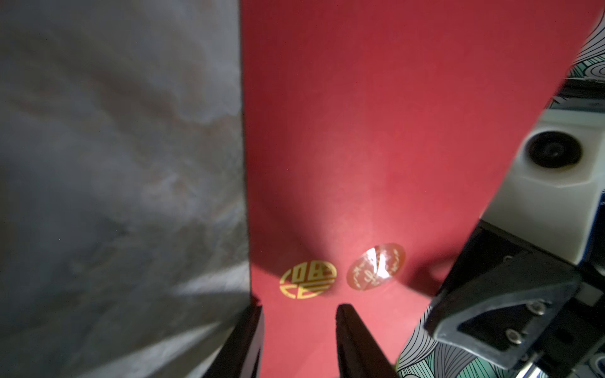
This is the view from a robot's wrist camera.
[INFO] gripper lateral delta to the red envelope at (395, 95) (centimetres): 2.7 to the right
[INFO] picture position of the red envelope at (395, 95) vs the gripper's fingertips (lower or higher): higher
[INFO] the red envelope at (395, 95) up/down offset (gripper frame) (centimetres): 8.4 up
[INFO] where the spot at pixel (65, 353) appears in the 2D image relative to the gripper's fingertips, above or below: below
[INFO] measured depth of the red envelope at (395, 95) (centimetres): 5.9
